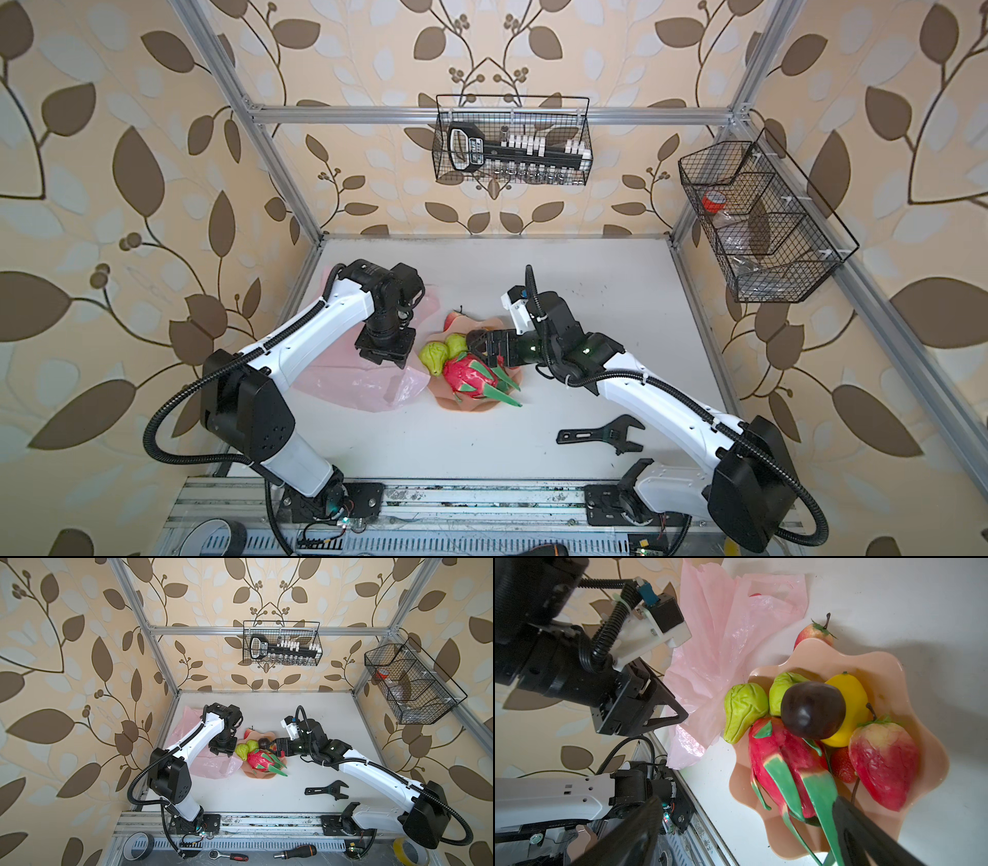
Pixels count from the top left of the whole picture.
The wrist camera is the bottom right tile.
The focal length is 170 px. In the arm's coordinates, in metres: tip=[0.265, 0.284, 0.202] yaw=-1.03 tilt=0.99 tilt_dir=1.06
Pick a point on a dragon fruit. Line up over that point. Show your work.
Dragon fruit: pixel (783, 757)
Where the gripper would land: (806, 792)
Gap right in the image ≈ -0.020 m
Gap up in the image ≈ 0.032 m
Image right, in the arm's axes = (cos(yaw), sin(yaw)) = (cos(-1.03), sin(-1.03)) = (0.515, -0.857)
Image up, in the arm's axes = (-sin(yaw), cos(yaw)) = (0.857, 0.515)
Move = gap right * image right + gap up * image up = -0.020 * (0.515, -0.857) + 0.032 * (0.857, 0.515) = (0.017, 0.034) m
Goal = tip + move = (0.265, 0.284) + (0.017, 0.034) = (0.282, 0.318) m
Length of the move = sqrt(0.017^2 + 0.034^2) = 0.038 m
Already lined up (within 0.02 m)? 0.038 >= 0.02, so no
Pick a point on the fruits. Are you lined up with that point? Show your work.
Fruits: pixel (812, 710)
Where the gripper would land: (806, 792)
Gap right in the image ≈ 0.022 m
Gap up in the image ≈ 0.068 m
Image right, in the arm's axes = (cos(yaw), sin(yaw)) = (cos(-1.03), sin(-1.03)) = (0.515, -0.857)
Image up, in the arm's axes = (-sin(yaw), cos(yaw)) = (0.857, 0.515)
Move = gap right * image right + gap up * image up = 0.022 * (0.515, -0.857) + 0.068 * (0.857, 0.515) = (0.070, 0.016) m
Goal = tip + move = (0.265, 0.284) + (0.070, 0.016) = (0.335, 0.300) m
Length of the move = sqrt(0.070^2 + 0.016^2) = 0.072 m
Lined up (within 0.02 m)? 0.072 >= 0.02, so no
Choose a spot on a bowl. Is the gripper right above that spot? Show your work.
Bowl: pixel (891, 679)
Where the gripper would land: (806, 792)
Gap right in the image ≈ 0.090 m
Gap up in the image ≈ 0.103 m
Image right, in the arm's axes = (cos(yaw), sin(yaw)) = (cos(-1.03), sin(-1.03)) = (0.515, -0.857)
Image up, in the arm's axes = (-sin(yaw), cos(yaw)) = (0.857, 0.515)
Move = gap right * image right + gap up * image up = 0.090 * (0.515, -0.857) + 0.103 * (0.857, 0.515) = (0.135, -0.024) m
Goal = tip + move = (0.265, 0.284) + (0.135, -0.024) = (0.400, 0.260) m
Length of the move = sqrt(0.135^2 + (-0.024)^2) = 0.137 m
Lined up (within 0.02 m)? 0.137 >= 0.02, so no
